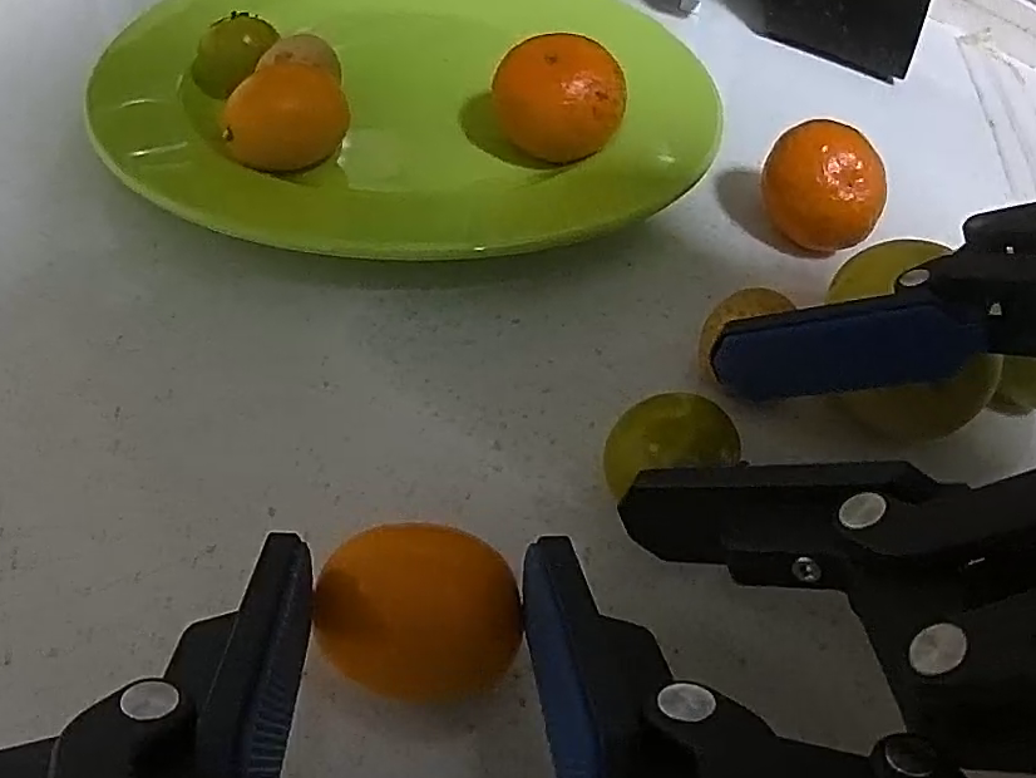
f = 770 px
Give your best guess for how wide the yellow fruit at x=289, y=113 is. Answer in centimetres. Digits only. 3.7
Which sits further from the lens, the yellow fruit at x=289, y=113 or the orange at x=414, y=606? yellow fruit
